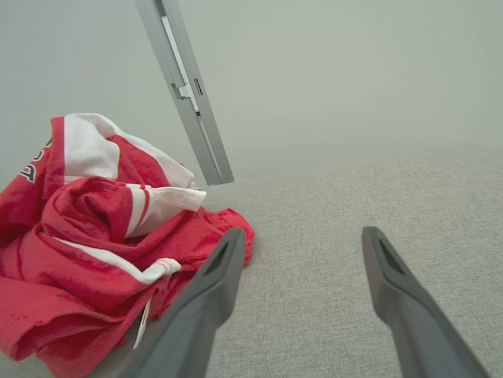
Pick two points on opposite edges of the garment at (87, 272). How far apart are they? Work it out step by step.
Real span ~ 19.5 cm
Edges: (23, 358), (173, 160)
Span in the image = sqrt((173 - 23)**2 + (358 - 160)**2) = 248 px
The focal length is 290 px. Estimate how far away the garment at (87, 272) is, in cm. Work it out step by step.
Distance from the camera = focal length * real span / span in the image = 290 * 19.5 / 248 = 22.8 cm
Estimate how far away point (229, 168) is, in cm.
77.9
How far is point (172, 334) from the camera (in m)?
0.07
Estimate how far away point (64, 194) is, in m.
0.20
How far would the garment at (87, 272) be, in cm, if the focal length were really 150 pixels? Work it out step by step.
Distance from the camera = focal length * real span / span in the image = 150 * 19.5 / 248 = 11.8 cm
